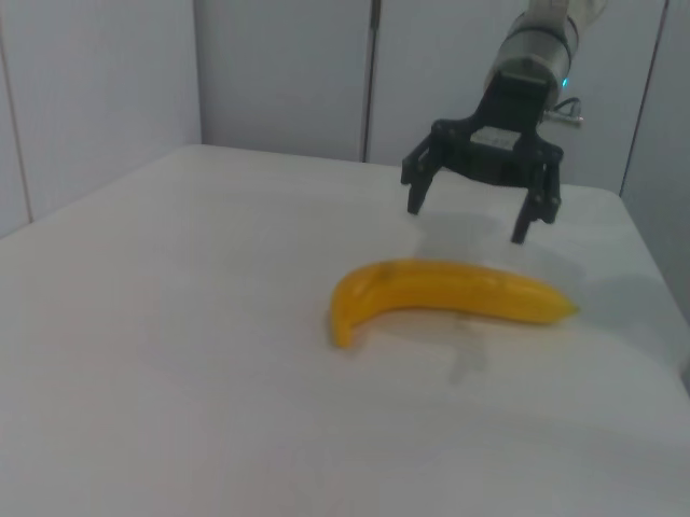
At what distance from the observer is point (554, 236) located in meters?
0.65

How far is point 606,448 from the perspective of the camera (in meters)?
0.37

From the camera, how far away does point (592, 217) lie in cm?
70.3

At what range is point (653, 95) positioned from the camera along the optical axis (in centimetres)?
78.5

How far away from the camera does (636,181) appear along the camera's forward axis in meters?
0.83

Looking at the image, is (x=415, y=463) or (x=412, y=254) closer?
(x=415, y=463)

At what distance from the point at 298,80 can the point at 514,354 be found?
537 millimetres

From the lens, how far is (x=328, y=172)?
81.3 centimetres

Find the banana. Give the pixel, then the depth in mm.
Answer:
[453,292], 488 mm

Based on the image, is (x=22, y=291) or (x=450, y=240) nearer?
(x=22, y=291)

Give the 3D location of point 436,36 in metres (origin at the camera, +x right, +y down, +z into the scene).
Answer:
(0.118, -0.272, 0.796)

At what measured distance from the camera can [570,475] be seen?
347mm

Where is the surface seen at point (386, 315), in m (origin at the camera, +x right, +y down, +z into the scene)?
(0.036, 0.040, 0.490)

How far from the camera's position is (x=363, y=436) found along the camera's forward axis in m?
0.37

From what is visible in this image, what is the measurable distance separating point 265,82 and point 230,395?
1.876 ft

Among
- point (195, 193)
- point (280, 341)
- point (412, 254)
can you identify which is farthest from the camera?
point (195, 193)

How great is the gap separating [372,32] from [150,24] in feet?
0.86

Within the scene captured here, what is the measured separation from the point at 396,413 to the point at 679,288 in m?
0.63
